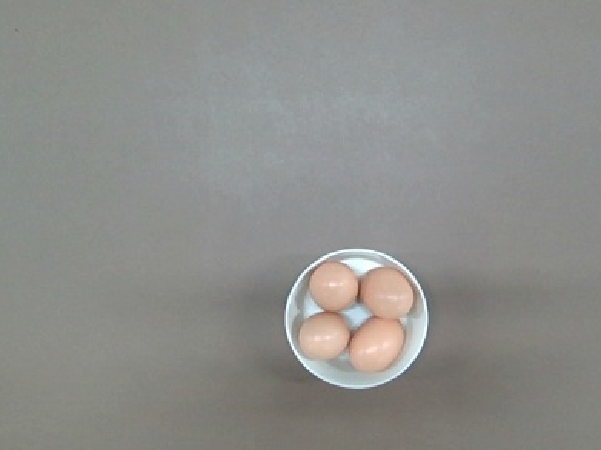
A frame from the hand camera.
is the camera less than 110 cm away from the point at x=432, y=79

yes

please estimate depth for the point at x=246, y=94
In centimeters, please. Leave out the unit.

53.4

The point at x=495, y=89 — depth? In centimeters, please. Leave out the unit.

51.7

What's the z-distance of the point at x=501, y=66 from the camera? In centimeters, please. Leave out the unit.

51.5

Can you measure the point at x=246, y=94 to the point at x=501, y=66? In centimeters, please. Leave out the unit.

22.4

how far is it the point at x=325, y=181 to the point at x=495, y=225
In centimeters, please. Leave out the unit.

15.7

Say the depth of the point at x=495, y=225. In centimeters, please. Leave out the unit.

52.3

